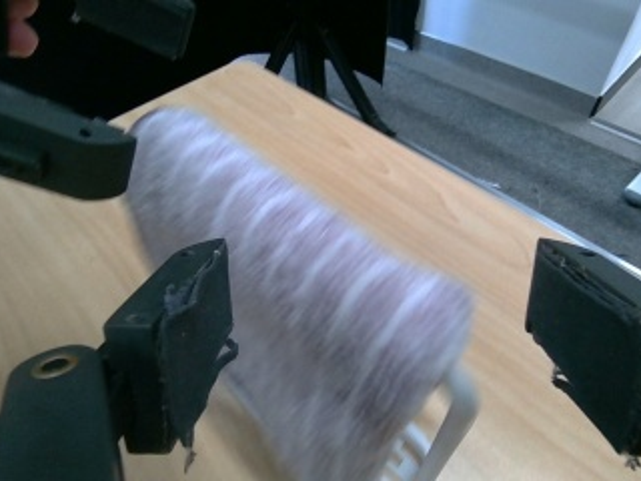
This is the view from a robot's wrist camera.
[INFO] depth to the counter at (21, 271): 38.0 centimeters
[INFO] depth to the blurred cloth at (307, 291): 11.8 centimeters
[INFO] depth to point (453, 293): 11.3 centimeters
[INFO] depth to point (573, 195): 122.7 centimeters
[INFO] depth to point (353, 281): 11.3 centimeters
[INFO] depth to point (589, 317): 7.4 centimeters
